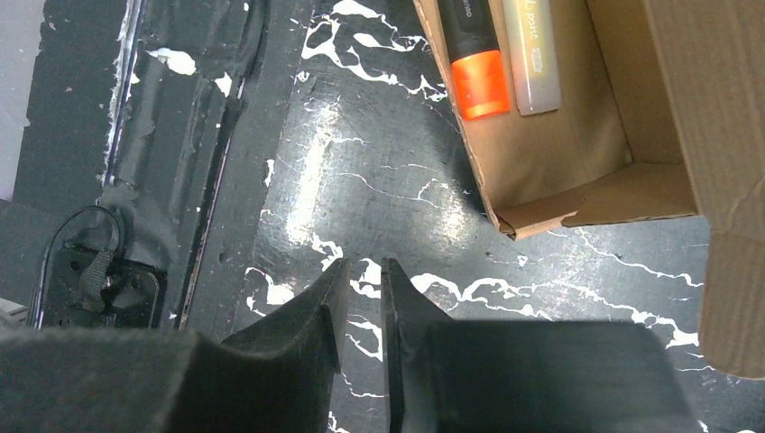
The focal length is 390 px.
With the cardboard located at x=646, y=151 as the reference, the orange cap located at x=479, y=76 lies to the left in the picture.
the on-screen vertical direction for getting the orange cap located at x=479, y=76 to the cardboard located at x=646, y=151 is down
